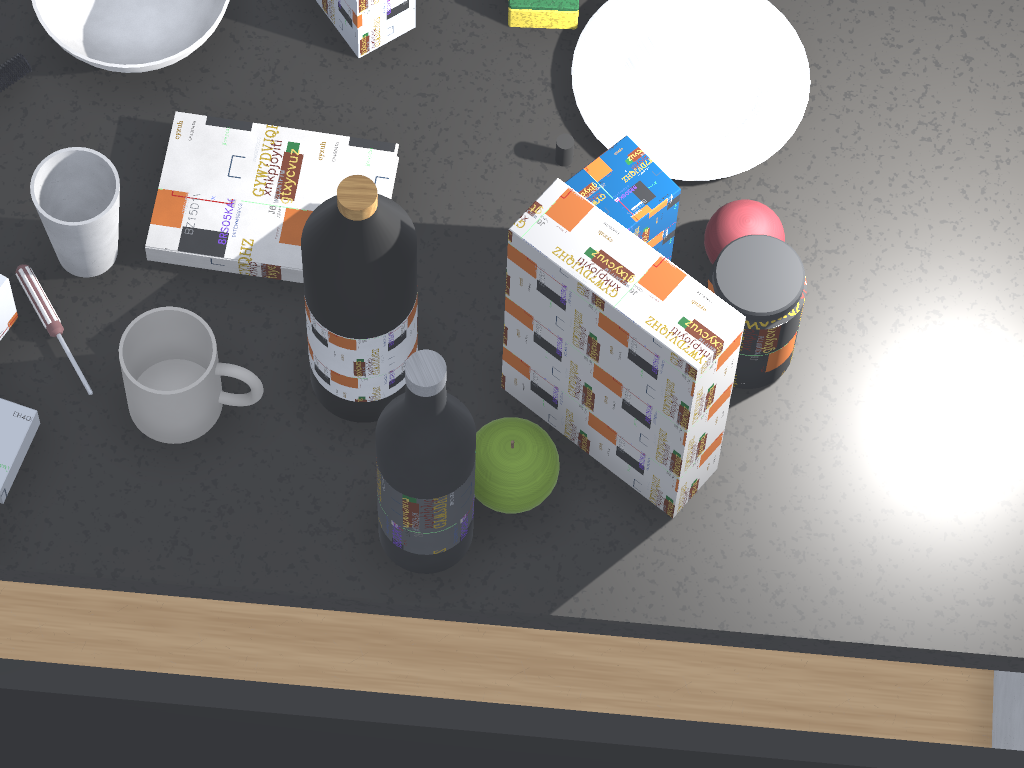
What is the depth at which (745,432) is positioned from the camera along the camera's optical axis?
2778 millimetres

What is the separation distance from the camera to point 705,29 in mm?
2935

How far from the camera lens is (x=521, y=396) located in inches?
109.19

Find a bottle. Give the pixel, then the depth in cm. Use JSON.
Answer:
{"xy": [359, 299], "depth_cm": 257.2}

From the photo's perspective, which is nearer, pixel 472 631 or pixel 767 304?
pixel 767 304

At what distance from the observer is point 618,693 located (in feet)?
11.46

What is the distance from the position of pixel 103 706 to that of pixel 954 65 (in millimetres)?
1107

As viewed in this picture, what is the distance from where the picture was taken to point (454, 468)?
2.55 m

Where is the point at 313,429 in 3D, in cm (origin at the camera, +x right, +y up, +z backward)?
(-16.1, -3.7, -277.0)

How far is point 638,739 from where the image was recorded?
2.14 meters

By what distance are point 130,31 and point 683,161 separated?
488 millimetres

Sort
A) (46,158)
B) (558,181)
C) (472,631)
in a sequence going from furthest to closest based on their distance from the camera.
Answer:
1. (472,631)
2. (46,158)
3. (558,181)

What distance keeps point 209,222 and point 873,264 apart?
55.4cm

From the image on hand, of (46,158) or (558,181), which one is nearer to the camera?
(558,181)

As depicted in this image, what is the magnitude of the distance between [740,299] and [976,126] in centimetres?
35.0

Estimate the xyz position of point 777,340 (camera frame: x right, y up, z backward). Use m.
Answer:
(0.211, 0.035, -2.715)

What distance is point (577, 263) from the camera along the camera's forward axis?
2.53 meters

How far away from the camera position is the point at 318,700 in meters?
2.15
